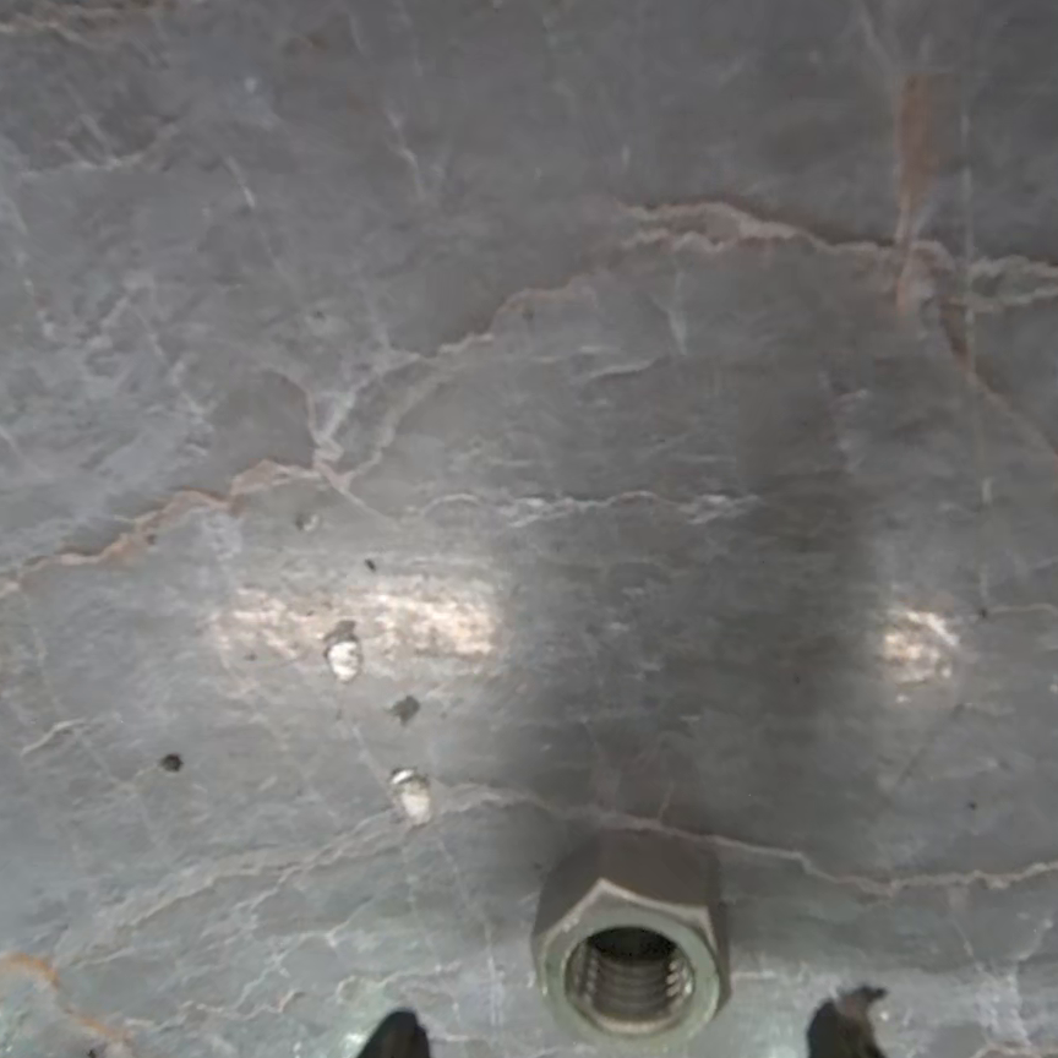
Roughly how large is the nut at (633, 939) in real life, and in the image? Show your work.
True span ≈ 2.4 cm
Opposite edges: (533, 939), (725, 939)
Apparent span = 725 − 533 = 192 px
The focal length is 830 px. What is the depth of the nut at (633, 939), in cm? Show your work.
Depth = focal length × true span ÷ apparent span = 830 × 2.4 ÷ 192 = 10.4 cm
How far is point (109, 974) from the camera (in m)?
0.13
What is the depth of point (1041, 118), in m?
0.08
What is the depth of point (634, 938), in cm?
11.2
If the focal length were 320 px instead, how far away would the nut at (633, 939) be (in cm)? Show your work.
Depth = focal length × true span ÷ apparent span = 320 × 2.4 ÷ 192 = 4.0 cm
